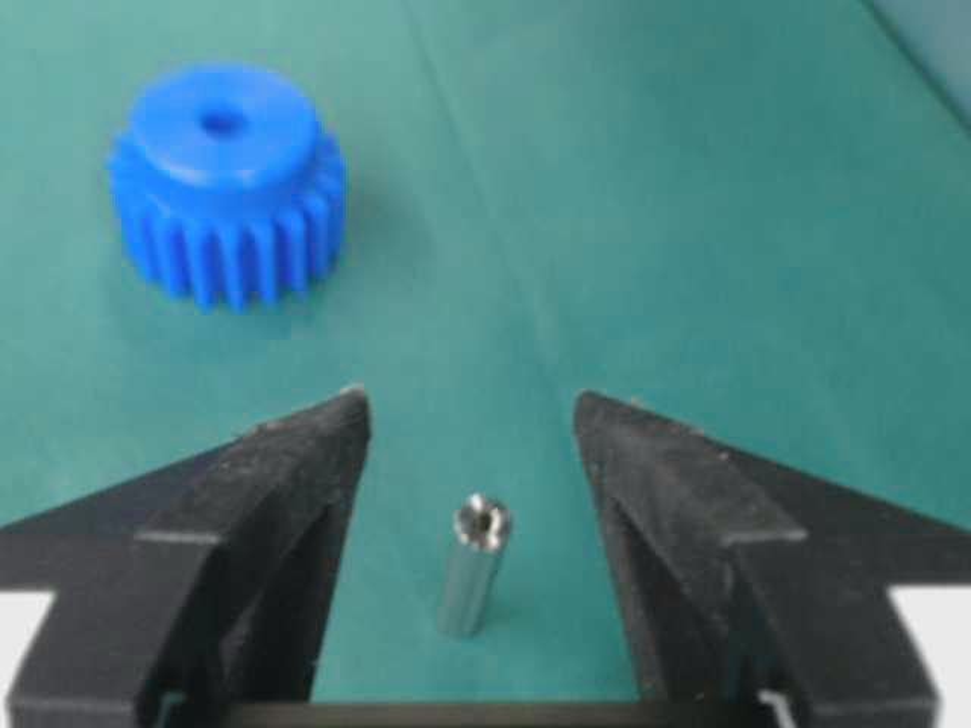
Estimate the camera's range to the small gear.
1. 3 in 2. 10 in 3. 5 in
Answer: 2
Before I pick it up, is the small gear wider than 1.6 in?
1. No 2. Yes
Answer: 2
